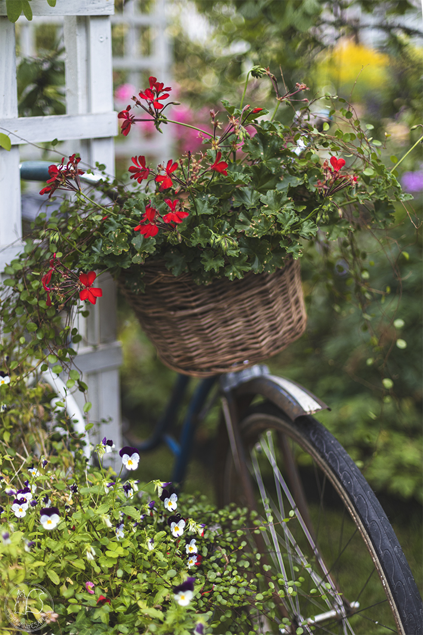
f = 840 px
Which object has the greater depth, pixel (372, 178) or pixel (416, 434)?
pixel (416, 434)
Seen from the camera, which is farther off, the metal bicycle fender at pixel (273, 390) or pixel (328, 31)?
pixel (328, 31)
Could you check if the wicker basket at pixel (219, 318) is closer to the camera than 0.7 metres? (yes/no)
no
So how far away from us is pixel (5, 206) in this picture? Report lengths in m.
1.53 metres
